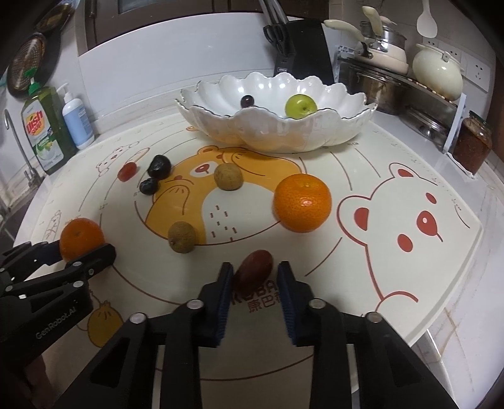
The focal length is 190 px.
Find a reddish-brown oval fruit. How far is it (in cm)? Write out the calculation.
Position in the image: (254, 269)
Endpoints: (239, 265), (263, 284)
Size in the image = √((263 - 239)² + (284 - 265)²) = 31 px
Real size ≈ 1.9 cm
Distance = focal length × real size / size in the image = 190 × 1.9 / 31 = 11.6 cm
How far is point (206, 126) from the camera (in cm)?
18.5
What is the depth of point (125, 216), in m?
0.169
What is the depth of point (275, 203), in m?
0.149
